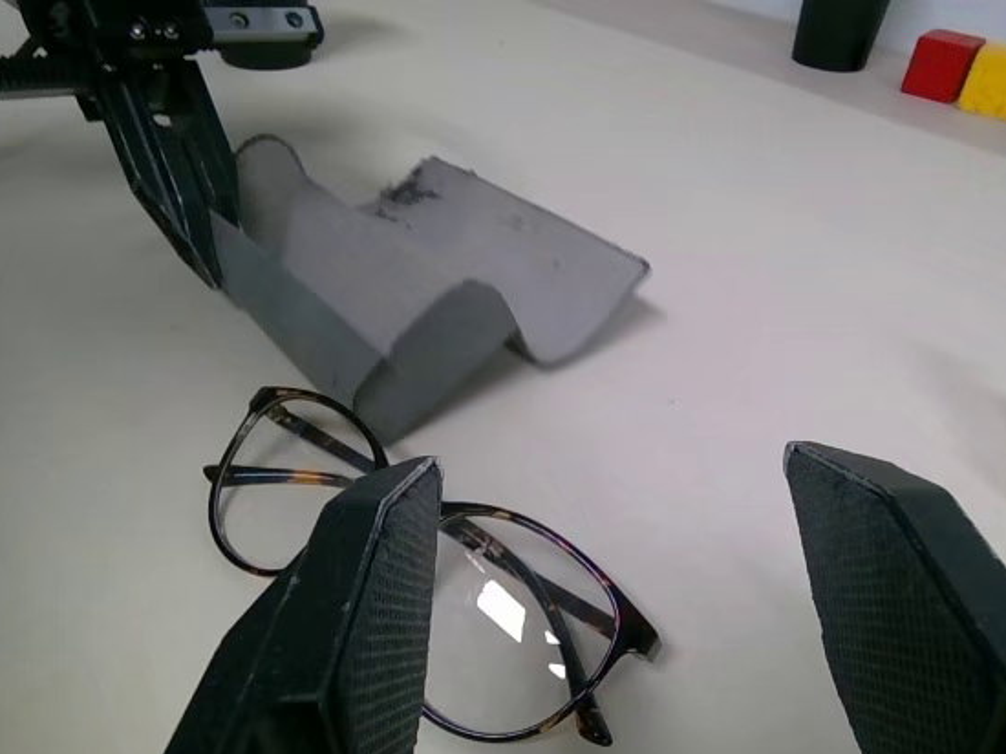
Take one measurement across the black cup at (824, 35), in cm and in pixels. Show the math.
True size ≈ 6.0 cm
Edge pixels: (796, 35), (875, 35)
Apparent size = 875 - 796 = 79 px
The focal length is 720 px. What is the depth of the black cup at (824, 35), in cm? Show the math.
Depth = focal length × true size / apparent size = 720 × 6.0 / 79 = 54.7 cm
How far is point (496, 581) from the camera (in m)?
0.18
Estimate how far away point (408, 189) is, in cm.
32.3
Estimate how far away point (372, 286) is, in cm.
22.3
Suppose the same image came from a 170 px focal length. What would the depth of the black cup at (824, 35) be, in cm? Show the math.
Depth = focal length × true size / apparent size = 170 × 6.0 / 79 = 12.9 cm
